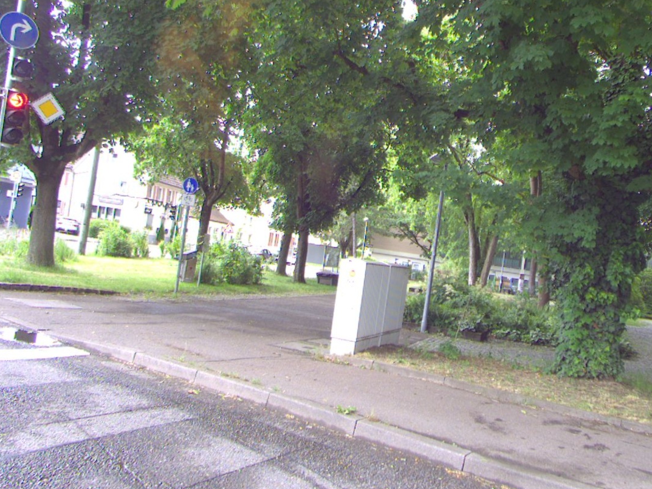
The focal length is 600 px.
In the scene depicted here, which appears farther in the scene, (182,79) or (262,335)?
(182,79)

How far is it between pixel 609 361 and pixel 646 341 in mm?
14083

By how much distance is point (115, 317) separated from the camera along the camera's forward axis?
33.7 feet

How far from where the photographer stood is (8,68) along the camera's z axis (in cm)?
1401

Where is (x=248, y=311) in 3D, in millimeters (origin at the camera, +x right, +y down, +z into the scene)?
(-1757, 1493, 14109)

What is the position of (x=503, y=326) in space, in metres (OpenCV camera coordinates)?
(4.65, 2.06, 15.27)

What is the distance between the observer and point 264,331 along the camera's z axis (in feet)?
35.8

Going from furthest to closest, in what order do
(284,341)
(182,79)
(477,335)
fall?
(477,335) > (182,79) > (284,341)

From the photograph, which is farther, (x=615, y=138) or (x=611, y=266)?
(x=611, y=266)

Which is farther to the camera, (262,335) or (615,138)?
(262,335)

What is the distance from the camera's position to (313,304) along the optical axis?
18062mm

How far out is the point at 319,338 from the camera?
11026 millimetres

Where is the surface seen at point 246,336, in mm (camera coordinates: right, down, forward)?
(-1256, 1434, 9843)

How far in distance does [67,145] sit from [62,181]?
1.03m

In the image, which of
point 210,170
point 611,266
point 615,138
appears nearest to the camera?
point 615,138

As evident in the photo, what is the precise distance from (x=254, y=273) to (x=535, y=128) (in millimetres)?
16677

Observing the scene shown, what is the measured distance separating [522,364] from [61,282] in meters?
9.85

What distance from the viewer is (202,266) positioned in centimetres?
1991

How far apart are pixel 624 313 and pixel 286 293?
49.2ft

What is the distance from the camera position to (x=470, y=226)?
4116 centimetres

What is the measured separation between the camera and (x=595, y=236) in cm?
696

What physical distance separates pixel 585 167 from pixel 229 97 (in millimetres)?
8879

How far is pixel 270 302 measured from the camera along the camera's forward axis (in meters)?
17.1
